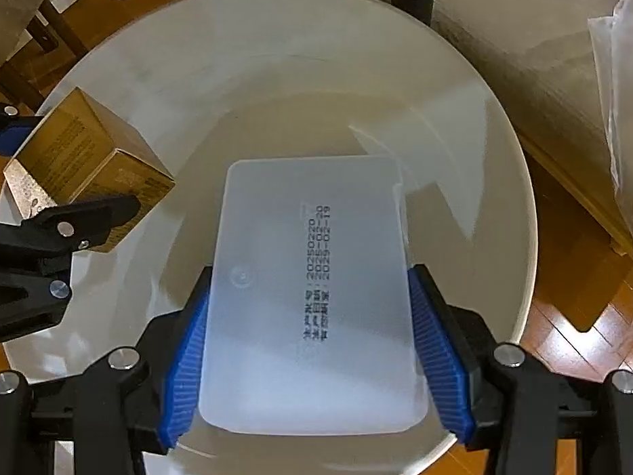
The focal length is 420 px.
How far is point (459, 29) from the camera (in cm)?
64.7
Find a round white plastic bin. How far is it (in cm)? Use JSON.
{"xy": [267, 68], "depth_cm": 22.9}
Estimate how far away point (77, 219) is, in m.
0.124
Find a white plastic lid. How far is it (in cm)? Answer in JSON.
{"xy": [308, 335], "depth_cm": 9.8}
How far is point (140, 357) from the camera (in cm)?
7.1
